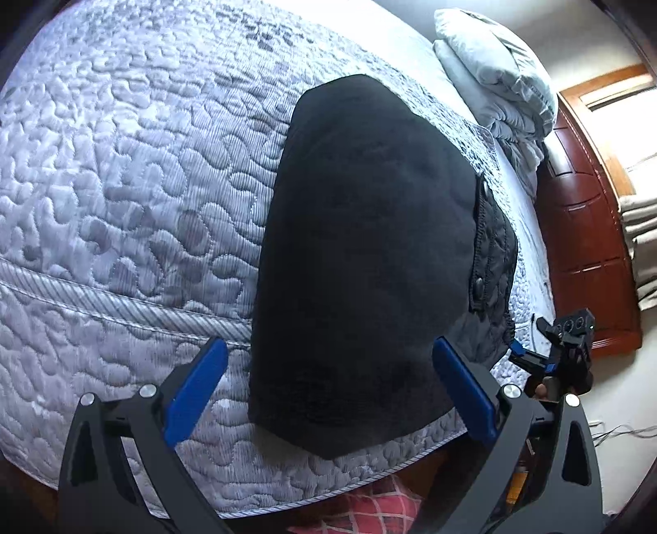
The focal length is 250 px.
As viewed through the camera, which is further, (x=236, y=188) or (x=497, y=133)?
(x=497, y=133)

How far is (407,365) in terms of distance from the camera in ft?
0.429

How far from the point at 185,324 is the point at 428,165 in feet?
0.650

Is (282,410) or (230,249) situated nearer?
(282,410)

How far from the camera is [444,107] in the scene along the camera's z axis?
0.547 metres

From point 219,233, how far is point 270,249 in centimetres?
4.6

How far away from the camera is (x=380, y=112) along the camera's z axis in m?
0.151

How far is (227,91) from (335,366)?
26.3 cm

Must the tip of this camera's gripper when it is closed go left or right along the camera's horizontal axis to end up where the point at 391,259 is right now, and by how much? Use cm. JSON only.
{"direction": "right", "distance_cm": 3.5}

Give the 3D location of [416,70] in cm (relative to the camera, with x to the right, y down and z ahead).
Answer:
(26.6, -62.2, 55.9)

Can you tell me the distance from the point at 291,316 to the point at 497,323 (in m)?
0.246

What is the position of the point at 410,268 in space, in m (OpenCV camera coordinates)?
(0.046, -0.002, 0.141)

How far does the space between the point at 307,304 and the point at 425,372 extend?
82 mm

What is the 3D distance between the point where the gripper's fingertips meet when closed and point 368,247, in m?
0.052

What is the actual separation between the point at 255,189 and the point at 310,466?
0.236 metres

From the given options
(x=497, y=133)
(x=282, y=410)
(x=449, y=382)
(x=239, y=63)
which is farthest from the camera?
(x=497, y=133)

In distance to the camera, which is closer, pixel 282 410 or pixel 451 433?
pixel 282 410

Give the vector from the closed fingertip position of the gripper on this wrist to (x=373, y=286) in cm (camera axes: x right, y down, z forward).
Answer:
(2.3, -2.8, 0.1)

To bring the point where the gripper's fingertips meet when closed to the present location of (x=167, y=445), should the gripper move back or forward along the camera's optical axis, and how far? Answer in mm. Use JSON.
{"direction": "back", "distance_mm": 86}

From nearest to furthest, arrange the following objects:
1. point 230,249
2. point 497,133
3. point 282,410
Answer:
point 282,410 < point 230,249 < point 497,133

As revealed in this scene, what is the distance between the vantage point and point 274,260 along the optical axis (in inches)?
5.82

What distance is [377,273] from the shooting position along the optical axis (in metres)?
0.133

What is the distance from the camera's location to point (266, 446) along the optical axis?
0.500ft

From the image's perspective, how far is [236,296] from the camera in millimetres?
174

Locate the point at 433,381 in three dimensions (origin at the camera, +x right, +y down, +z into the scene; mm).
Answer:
(65, 68, 139)

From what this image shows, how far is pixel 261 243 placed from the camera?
0.187 m

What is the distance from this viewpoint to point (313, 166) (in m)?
0.149
